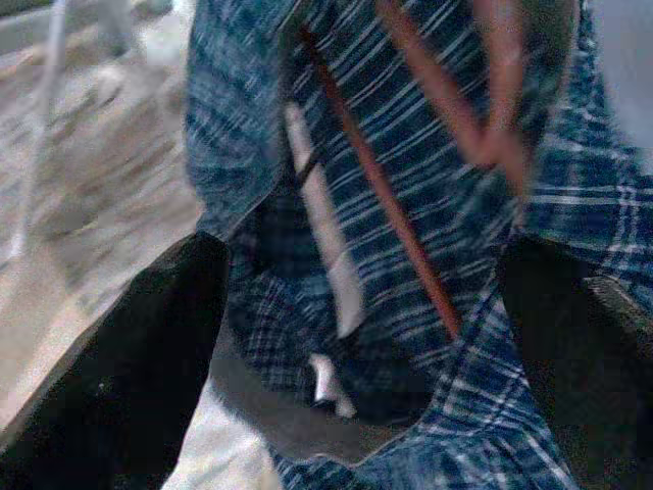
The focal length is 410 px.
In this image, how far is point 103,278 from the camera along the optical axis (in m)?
0.82

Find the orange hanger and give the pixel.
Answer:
(449, 112)

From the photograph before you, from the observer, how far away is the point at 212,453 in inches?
27.26

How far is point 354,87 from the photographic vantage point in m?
0.18

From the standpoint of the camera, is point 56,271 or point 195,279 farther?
point 56,271

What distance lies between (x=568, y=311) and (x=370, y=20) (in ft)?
0.47

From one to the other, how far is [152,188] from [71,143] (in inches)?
8.22

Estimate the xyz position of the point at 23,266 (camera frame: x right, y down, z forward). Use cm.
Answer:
(-58.1, 5.2, 79.4)

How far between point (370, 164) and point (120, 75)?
3.573ft

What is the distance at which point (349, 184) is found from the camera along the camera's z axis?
0.19 meters

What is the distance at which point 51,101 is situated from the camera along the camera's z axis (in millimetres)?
655

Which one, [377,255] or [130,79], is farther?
[130,79]

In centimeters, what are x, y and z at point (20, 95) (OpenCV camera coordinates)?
(-70.2, -33.2, 95.1)

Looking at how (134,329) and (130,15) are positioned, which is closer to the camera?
(134,329)

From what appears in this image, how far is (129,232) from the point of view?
86.7cm

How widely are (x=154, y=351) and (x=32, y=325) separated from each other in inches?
34.25

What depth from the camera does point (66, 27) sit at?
0.59 m

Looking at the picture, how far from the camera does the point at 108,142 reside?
948 mm
